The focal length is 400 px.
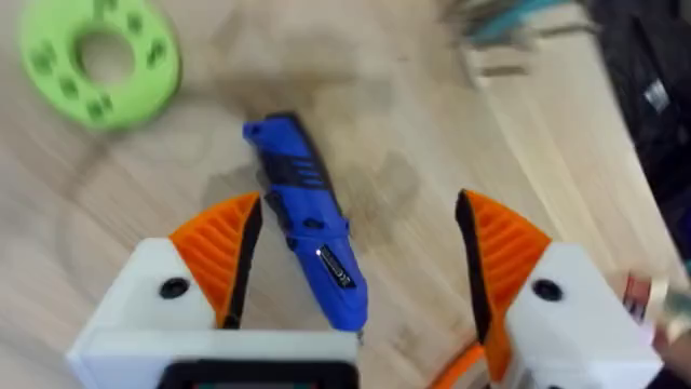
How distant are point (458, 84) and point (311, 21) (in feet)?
0.480

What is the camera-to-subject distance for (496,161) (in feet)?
1.321

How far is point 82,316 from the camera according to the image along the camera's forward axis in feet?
1.016

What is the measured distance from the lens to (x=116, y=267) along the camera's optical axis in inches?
12.16

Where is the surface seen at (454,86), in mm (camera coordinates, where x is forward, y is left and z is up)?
(364, -96, 94)

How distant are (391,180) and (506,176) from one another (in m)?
0.133

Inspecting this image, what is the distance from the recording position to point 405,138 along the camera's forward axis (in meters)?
0.363

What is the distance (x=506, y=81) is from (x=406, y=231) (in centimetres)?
17.5

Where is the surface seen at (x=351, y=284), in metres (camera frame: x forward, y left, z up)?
(0.336, -0.001, -0.082)

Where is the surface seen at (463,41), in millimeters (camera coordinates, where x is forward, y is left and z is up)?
(336, -97, 126)

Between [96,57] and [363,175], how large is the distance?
219mm

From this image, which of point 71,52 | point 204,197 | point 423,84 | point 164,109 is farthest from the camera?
point 423,84

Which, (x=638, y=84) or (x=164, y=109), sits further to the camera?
(x=638, y=84)

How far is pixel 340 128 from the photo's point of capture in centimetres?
34.0

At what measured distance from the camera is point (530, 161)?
41.8 centimetres

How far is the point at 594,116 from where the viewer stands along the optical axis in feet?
1.412

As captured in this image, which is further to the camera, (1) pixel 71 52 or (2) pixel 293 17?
(2) pixel 293 17

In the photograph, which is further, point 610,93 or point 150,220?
point 610,93

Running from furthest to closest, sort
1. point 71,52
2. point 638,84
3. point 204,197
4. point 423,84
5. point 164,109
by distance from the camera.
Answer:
point 638,84, point 423,84, point 204,197, point 164,109, point 71,52

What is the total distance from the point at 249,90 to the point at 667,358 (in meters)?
0.640

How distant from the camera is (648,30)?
65.77 inches

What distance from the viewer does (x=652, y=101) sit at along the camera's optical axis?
177.0 centimetres

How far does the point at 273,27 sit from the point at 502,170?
262 millimetres
